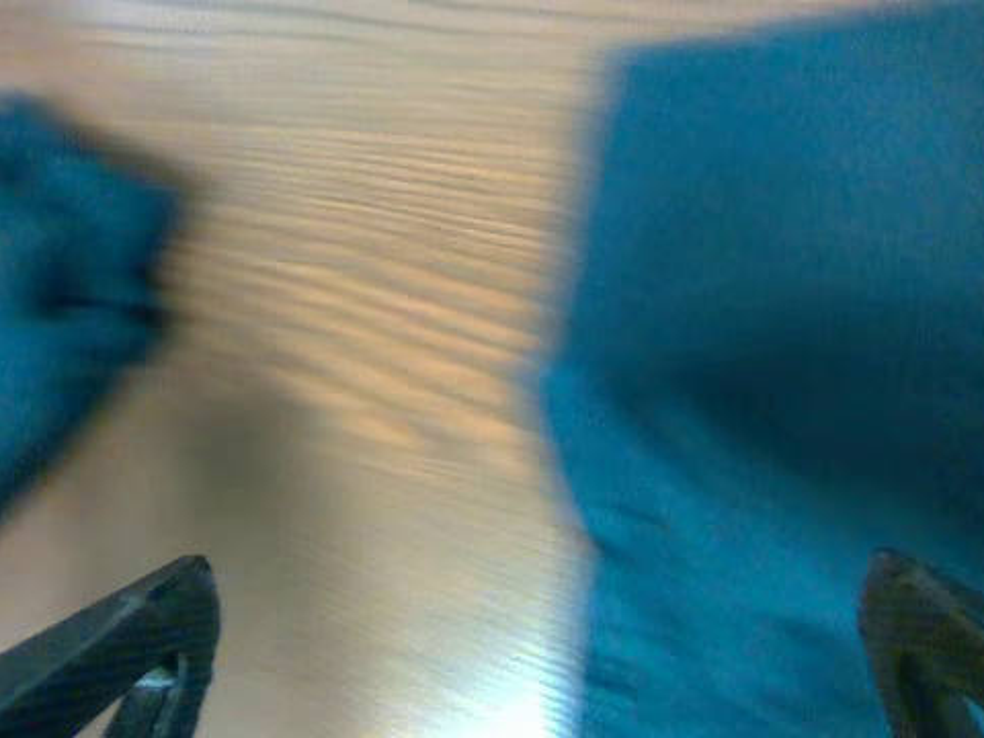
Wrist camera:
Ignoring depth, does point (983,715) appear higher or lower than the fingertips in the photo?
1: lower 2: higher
1
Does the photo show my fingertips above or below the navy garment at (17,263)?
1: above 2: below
2
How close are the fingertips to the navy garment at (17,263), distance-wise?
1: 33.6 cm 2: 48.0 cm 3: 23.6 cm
1
